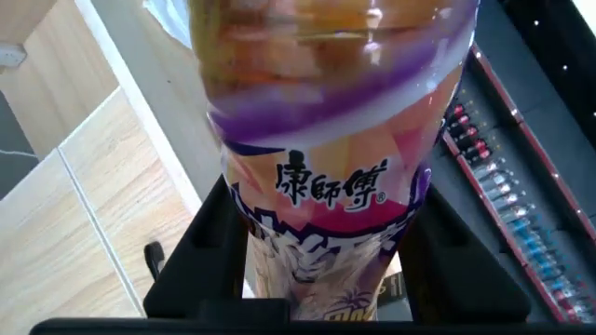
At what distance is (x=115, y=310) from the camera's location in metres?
0.352

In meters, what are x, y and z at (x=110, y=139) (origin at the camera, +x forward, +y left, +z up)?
(0.316, 0.192, 0.029)

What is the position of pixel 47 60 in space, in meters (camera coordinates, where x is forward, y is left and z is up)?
(1.091, 0.888, 0.382)

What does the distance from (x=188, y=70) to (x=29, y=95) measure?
1.131 meters

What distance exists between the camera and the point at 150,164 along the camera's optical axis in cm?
29.8

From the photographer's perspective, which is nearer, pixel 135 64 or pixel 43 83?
pixel 135 64

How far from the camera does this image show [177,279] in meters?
0.071

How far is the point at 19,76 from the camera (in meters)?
1.151

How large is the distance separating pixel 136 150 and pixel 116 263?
136 millimetres

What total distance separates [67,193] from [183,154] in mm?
160

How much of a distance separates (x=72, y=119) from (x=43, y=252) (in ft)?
2.973

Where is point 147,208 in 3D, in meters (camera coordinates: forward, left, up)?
(0.306, 0.148, -0.043)

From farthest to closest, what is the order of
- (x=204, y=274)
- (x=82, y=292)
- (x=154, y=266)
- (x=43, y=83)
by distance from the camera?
(x=43, y=83)
(x=82, y=292)
(x=154, y=266)
(x=204, y=274)

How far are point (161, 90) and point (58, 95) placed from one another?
105.7cm

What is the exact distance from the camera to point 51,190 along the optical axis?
37.3cm

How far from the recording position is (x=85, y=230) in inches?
13.93

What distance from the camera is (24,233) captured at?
1.364 feet

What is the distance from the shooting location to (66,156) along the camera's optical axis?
1.151 feet

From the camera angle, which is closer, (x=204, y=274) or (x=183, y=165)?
(x=204, y=274)

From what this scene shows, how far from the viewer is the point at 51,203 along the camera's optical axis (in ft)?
1.236

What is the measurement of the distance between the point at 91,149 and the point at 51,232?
0.147m

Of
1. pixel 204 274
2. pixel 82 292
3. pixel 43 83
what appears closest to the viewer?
pixel 204 274
